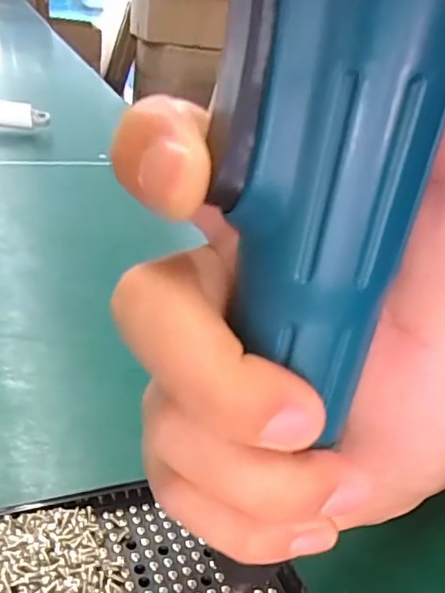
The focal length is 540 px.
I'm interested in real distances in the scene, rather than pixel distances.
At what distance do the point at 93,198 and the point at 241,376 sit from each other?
1.736 feet

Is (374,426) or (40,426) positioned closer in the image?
(374,426)

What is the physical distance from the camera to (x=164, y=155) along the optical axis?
4.14 inches

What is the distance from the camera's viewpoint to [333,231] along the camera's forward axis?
0.105 m

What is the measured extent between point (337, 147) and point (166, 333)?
0.142ft

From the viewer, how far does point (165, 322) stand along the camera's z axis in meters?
0.107

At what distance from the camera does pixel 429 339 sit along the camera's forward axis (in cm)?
12.6

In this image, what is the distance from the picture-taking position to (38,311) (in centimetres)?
37.6

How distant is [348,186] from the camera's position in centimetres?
10.3

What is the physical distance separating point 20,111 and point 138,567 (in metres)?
0.643

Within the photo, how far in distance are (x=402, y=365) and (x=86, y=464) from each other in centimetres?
18.4

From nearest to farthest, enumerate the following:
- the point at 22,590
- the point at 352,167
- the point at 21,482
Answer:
the point at 352,167, the point at 22,590, the point at 21,482

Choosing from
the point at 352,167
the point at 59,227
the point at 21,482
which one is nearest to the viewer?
the point at 352,167

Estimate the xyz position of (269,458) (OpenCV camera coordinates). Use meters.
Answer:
(0.010, 0.035, 0.111)

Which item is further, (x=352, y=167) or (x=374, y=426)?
(x=374, y=426)

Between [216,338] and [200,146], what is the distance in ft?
0.113

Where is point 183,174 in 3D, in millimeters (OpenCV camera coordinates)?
(-8, -21, 104)

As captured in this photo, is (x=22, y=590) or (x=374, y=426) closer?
(x=374, y=426)

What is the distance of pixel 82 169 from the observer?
0.645 metres

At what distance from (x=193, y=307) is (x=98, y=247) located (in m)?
0.402

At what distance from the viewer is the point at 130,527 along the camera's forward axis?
21.1cm

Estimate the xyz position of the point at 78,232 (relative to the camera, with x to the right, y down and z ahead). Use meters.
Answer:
(-0.137, -0.055, 0.517)

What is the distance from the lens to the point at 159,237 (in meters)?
0.540
